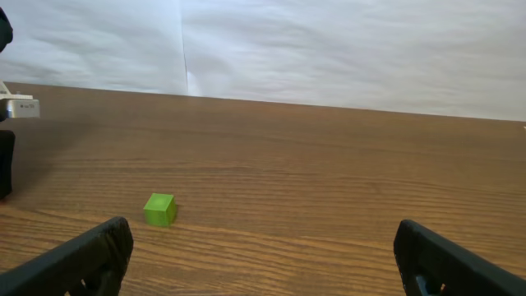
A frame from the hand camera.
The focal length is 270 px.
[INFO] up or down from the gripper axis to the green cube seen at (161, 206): down
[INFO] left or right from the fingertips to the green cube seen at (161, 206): left
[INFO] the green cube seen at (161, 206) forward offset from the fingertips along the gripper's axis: 16.1 centimetres
